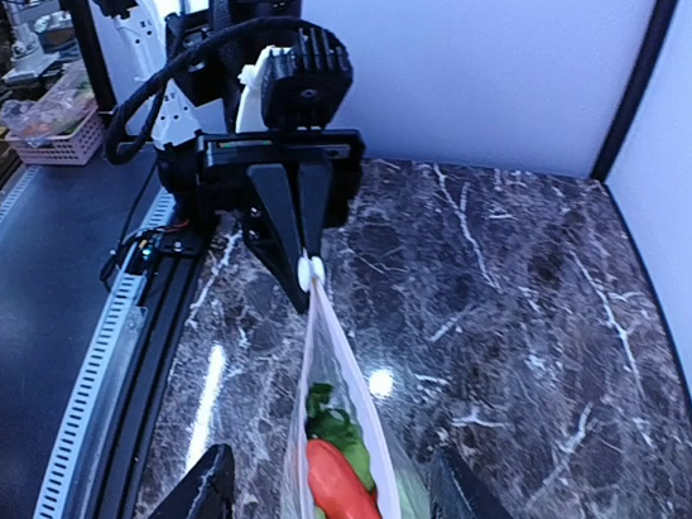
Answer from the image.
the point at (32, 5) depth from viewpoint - 617 mm.
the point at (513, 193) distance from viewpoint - 726 mm.
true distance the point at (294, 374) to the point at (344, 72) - 397 mm.
